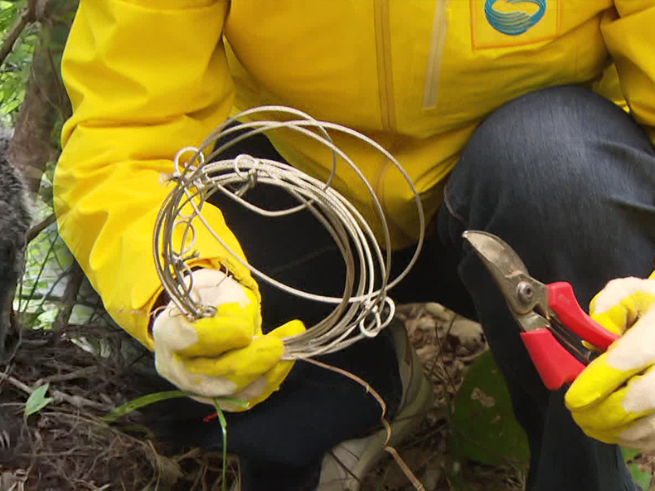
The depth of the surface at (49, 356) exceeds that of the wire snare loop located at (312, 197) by 0.50 meters.
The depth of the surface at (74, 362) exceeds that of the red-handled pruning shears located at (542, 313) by 0.49 meters.
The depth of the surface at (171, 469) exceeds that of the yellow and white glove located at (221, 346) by 0.34 meters.
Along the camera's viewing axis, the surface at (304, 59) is 1.26 meters out.
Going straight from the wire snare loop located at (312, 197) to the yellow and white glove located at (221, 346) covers 0.13 meters.
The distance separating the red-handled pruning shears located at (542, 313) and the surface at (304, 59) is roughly 0.30 meters.
